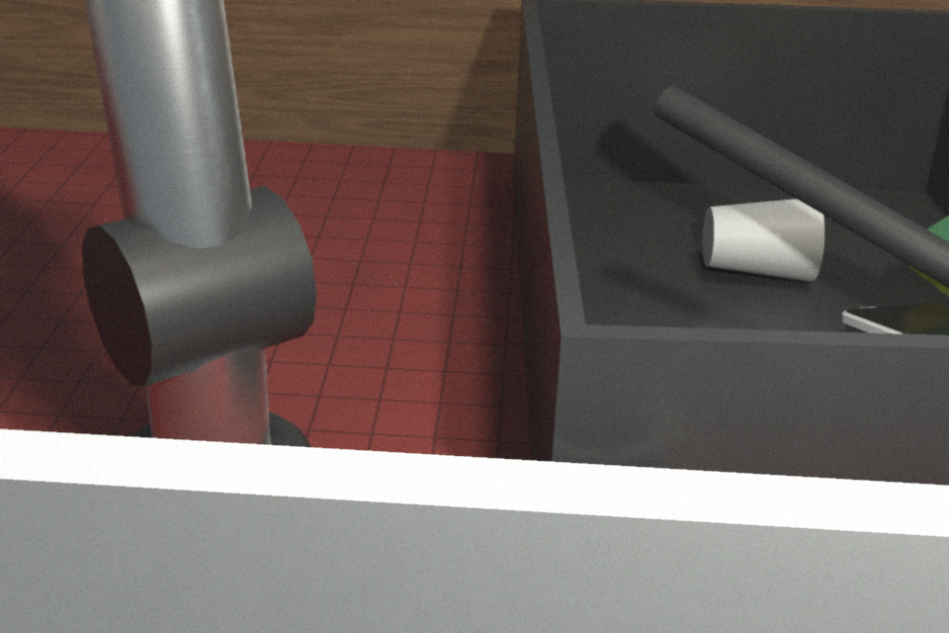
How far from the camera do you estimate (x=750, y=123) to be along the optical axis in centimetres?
116.8

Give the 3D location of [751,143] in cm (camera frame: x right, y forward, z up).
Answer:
(18.5, 85.2, 11.5)

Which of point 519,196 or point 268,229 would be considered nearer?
point 268,229

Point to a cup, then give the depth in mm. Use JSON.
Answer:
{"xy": [765, 238], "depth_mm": 988}

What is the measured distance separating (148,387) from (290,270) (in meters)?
0.106

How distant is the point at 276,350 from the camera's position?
35.89 inches

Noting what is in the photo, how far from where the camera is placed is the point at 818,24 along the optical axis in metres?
1.124

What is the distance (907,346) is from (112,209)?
0.736 metres

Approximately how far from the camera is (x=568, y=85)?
45.32 inches

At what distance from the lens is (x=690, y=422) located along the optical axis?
24.53 inches

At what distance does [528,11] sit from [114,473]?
33.03 inches

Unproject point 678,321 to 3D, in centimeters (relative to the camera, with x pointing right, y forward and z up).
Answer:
(15.4, 96.1, -0.4)

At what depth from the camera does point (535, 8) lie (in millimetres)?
1092

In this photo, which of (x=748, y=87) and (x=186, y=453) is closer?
(x=186, y=453)

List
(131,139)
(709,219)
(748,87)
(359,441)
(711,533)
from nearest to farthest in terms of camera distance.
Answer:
(711,533) → (131,139) → (359,441) → (709,219) → (748,87)

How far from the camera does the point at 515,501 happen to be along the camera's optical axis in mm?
305

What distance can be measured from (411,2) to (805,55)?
401mm

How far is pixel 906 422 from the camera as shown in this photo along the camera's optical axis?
623 mm
